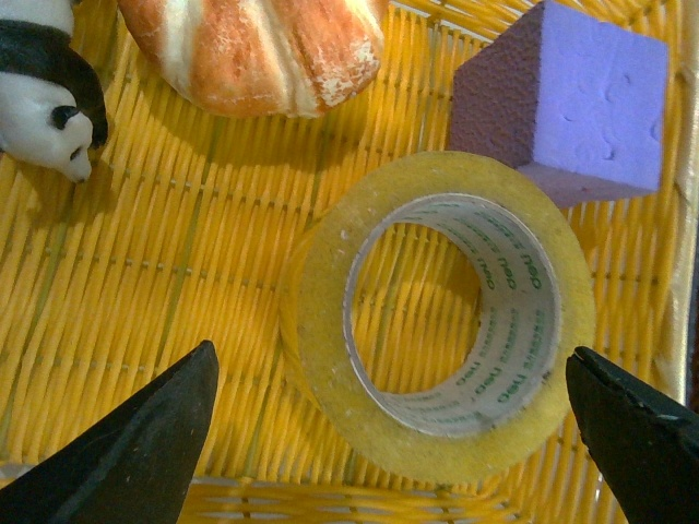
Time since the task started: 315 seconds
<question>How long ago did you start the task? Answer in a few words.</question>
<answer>315 seconds ago</answer>
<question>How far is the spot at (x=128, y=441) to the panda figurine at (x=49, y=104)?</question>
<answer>around 4.3 inches</answer>
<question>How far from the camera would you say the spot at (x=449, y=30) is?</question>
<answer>around 8.2 inches</answer>
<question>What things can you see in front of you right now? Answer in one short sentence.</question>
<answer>I see a roll of clear tape, a purple block, a panda figurine and a bread-like item in a yellow woven basket.</answer>
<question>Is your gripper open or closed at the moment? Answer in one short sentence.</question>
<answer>My gripper is open.</answer>
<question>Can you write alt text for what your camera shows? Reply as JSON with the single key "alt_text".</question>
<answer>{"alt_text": "A roll of clear tape between two dark gripper fingers, with a panda figurine, a bread-like item and a purple block nearby in a yellow woven basket."}</answer>
